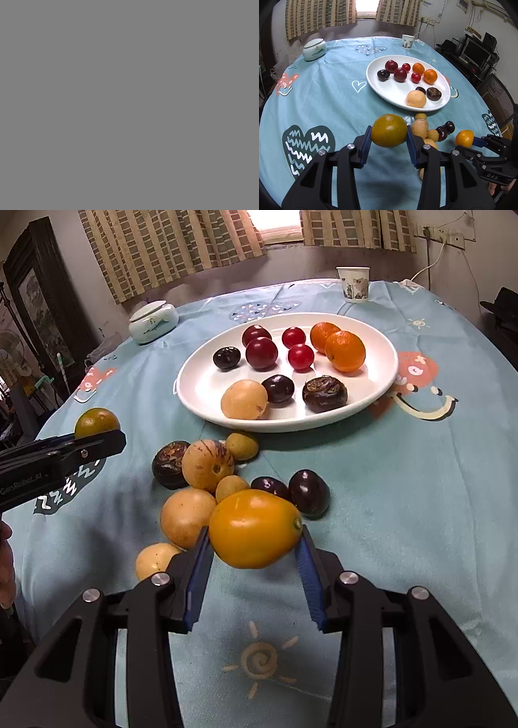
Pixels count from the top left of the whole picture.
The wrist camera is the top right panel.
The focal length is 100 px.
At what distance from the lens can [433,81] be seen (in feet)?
0.930

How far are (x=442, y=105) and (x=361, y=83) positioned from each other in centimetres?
21.8

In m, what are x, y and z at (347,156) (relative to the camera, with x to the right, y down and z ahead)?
(-0.031, 0.041, 0.063)

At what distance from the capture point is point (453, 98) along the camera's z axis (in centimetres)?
28.5

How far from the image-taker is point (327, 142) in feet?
0.508

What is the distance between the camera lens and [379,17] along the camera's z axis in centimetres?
70.7

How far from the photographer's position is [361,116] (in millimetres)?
205

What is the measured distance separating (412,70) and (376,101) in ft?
0.628

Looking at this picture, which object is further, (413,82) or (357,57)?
(357,57)

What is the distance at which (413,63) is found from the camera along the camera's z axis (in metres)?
0.353

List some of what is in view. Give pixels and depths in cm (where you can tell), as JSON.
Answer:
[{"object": "paper cup", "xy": [407, 42], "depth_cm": 46.4}, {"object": "lidded ceramic jar", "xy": [314, 49], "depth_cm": 30.9}, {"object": "monitor", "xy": [475, 53]}, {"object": "white oval plate", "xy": [375, 84]}, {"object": "greenish-yellow round fruit", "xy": [389, 130], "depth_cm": 9.9}, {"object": "blue patterned cloth", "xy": [323, 96], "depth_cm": 22.1}]

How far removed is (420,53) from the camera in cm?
48.4

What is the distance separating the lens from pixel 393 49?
0.466 metres

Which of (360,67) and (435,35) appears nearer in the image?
(360,67)

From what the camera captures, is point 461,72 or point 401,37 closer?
point 461,72

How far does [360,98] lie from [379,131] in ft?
0.504

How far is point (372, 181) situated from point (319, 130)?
142 millimetres

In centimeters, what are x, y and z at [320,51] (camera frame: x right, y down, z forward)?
(-31.9, -23.8, 33.7)
